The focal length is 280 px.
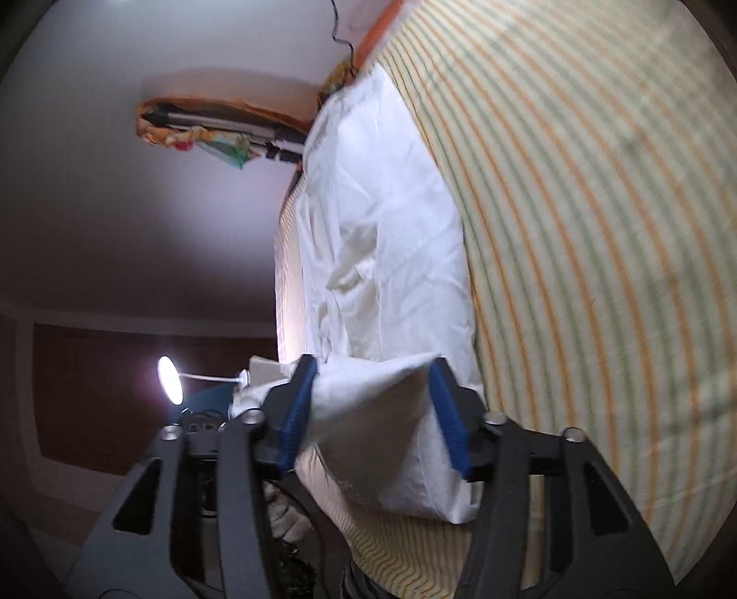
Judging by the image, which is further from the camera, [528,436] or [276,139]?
[276,139]

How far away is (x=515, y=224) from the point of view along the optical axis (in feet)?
0.386

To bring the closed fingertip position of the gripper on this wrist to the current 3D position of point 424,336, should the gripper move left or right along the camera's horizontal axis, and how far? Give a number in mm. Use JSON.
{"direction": "right", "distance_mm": 28}

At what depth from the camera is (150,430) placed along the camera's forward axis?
1.077 metres

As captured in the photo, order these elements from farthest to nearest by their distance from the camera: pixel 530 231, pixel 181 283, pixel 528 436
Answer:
pixel 181 283
pixel 530 231
pixel 528 436

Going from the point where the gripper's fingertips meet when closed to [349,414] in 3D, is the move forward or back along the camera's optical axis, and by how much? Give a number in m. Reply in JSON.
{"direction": "back", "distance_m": 0.019}

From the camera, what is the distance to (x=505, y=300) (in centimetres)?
12.2

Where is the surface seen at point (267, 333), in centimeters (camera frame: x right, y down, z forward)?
(-66.9, 29.0, 177.4)

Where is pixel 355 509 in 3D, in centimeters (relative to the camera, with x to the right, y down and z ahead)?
(-1.4, 23.6, 23.8)

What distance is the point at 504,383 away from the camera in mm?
117

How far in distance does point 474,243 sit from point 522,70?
0.105 meters

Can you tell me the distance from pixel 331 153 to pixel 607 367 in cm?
35.1

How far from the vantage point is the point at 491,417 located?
0.076m

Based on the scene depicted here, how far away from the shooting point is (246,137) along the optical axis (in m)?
0.390

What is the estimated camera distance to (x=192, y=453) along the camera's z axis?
0.064 metres

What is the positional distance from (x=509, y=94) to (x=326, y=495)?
18.28 inches

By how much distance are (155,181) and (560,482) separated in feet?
2.491

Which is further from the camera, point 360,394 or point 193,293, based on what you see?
point 193,293

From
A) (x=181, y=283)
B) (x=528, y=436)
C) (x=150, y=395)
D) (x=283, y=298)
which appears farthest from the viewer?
(x=150, y=395)

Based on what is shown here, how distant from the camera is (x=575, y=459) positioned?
0.178 ft

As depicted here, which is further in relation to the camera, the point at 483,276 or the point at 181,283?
the point at 181,283

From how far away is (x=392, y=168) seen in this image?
0.198 metres

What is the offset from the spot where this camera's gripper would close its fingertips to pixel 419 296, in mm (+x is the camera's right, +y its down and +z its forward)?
(27, -33, 24)

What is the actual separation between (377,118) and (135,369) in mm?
1800

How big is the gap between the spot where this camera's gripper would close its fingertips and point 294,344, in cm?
35.3

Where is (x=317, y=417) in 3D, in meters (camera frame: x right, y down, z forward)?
(-0.020, 0.050, 0.103)

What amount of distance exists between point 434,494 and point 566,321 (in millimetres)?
99
